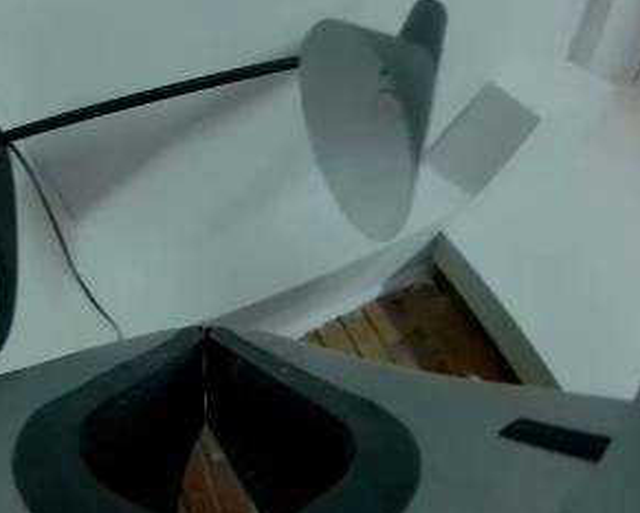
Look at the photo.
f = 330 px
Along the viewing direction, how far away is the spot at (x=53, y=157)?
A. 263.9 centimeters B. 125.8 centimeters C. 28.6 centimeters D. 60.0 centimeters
C.
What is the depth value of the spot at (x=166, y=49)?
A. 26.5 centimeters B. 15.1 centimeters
A.
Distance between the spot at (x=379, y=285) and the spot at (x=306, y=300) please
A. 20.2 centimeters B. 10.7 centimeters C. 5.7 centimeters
A.
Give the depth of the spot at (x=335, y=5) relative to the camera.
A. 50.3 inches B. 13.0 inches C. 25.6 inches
B.
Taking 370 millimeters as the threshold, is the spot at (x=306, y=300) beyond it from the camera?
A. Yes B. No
A.
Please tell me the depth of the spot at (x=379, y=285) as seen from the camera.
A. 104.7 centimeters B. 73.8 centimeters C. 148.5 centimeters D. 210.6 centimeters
B.
